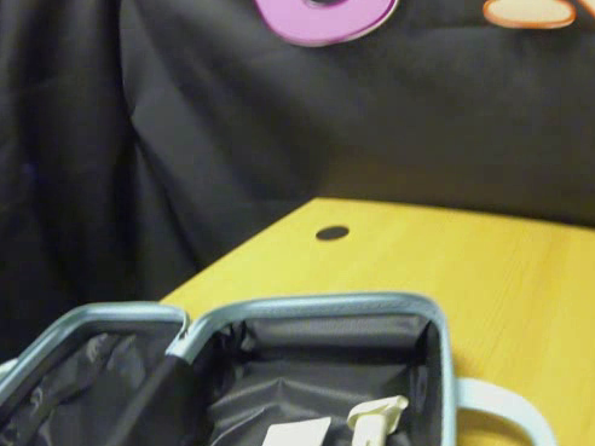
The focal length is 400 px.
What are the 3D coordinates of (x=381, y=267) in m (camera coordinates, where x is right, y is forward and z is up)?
(0.120, 0.547, -0.071)

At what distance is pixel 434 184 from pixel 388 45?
11.30 inches

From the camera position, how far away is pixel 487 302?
0.41 m

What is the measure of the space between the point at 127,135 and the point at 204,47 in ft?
1.20

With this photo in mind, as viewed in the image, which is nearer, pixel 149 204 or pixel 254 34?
pixel 254 34

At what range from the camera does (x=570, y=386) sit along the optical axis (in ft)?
0.86

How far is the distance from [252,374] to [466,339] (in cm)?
22.6

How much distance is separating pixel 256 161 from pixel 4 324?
33.43 inches

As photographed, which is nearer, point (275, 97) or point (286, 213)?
point (275, 97)

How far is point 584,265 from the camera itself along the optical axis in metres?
0.43

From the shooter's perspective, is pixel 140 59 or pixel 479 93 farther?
pixel 140 59

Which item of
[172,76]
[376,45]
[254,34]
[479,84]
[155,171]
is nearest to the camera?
[479,84]

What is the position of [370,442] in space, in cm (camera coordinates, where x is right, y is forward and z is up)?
(5.0, 22.7, -17.1)

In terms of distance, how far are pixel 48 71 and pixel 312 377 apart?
104.8 centimetres

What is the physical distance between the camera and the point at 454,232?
600 millimetres

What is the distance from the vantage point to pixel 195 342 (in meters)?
0.33

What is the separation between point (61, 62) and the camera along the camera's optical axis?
823 millimetres

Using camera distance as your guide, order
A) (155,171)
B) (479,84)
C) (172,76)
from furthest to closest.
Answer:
(155,171)
(172,76)
(479,84)

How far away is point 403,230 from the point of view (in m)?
0.65

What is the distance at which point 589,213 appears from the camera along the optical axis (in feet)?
1.62

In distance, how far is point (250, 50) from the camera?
0.74 m

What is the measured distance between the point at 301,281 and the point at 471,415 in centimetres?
34.2

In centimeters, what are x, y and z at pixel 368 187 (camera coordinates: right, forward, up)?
(13.5, 75.2, 8.0)
